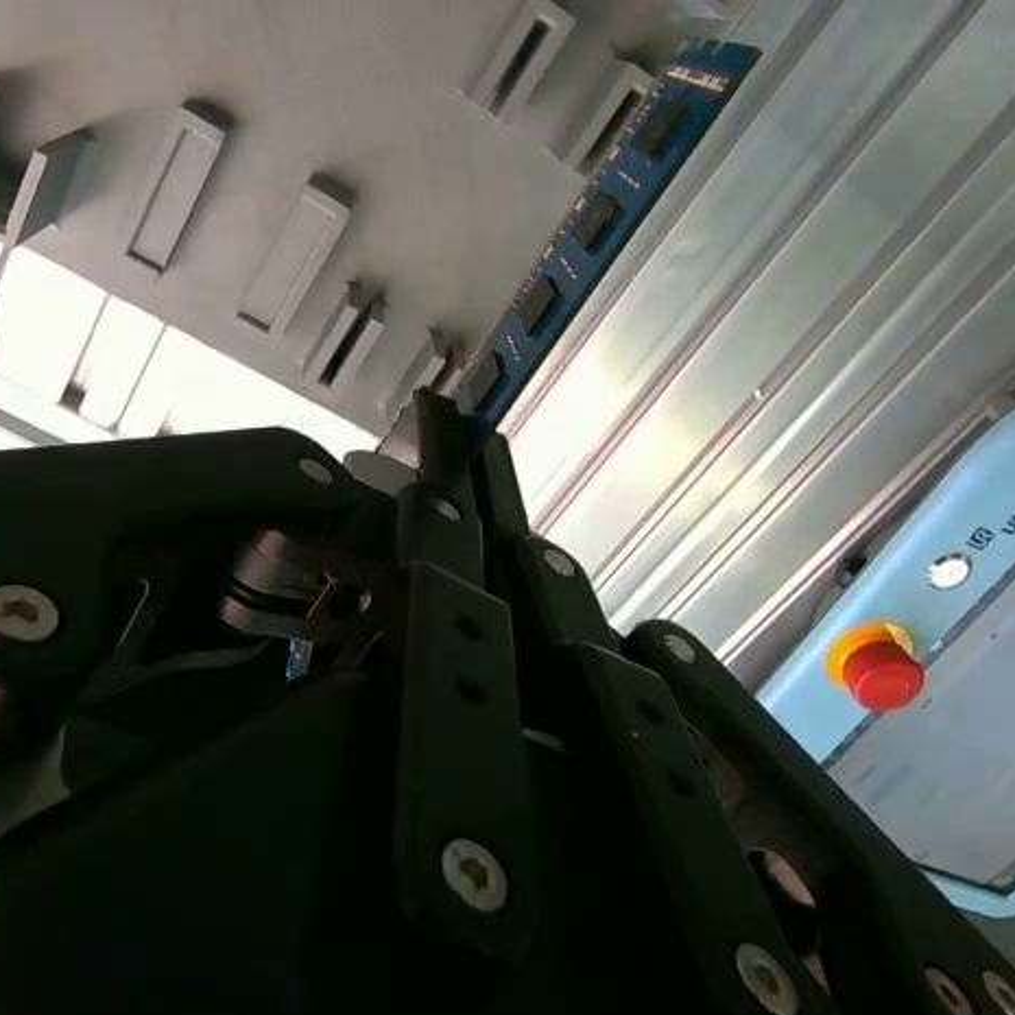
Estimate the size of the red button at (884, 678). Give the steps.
Real size ≈ 2.9 cm
Edge pixels: (856, 650), (909, 702)
Size in the image = √((909 − 856)² + (702 − 650)²) = 74 px
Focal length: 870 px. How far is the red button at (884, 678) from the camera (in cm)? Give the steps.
Depth = focal length × real size ÷ size in the image = 870 × 2.9 ÷ 74 = 34.1 cm
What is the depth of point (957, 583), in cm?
35.0
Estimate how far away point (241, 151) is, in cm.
29.5
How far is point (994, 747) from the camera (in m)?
0.409
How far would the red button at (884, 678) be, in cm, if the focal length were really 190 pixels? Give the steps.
Depth = focal length × real size ÷ size in the image = 190 × 2.9 ÷ 74 = 7.4 cm
